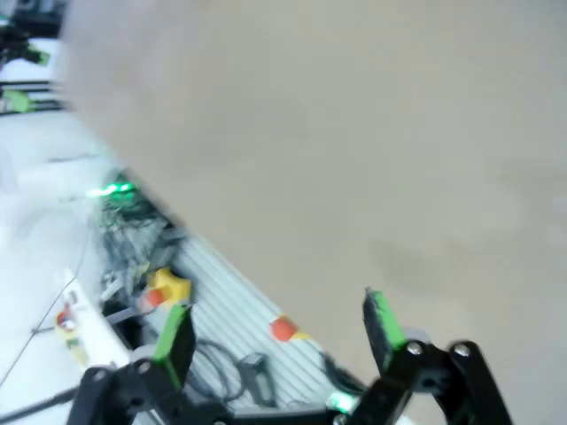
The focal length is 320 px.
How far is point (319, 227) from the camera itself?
13.80 inches

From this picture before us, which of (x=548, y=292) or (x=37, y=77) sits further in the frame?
(x=37, y=77)

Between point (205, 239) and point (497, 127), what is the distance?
1.277 feet

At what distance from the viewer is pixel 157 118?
453 millimetres

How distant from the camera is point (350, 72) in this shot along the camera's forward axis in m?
0.29

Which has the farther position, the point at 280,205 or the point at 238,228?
the point at 238,228

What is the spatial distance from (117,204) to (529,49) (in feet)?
2.63

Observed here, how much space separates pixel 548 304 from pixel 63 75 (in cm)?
102.9

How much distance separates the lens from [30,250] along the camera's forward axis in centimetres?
131.2

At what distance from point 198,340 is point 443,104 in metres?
0.73

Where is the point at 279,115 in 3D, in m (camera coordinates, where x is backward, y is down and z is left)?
(-0.344, -0.115, 0.004)

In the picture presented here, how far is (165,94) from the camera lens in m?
0.43

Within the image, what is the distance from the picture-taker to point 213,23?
0.36 meters

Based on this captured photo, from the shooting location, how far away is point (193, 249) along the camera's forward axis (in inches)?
26.60

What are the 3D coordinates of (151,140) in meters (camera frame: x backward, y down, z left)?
(-0.471, -0.125, 0.211)

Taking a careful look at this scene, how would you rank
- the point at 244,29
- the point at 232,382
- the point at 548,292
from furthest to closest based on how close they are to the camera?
the point at 232,382, the point at 244,29, the point at 548,292

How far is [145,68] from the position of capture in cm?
44.5

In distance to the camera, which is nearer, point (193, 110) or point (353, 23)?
point (353, 23)

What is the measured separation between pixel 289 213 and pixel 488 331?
259mm

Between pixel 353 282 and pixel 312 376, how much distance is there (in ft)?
1.06

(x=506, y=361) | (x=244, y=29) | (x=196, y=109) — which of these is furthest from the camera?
(x=196, y=109)

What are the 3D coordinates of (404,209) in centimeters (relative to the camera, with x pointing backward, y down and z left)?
(-29.7, -0.9, -11.8)

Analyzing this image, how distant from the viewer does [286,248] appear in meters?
0.38
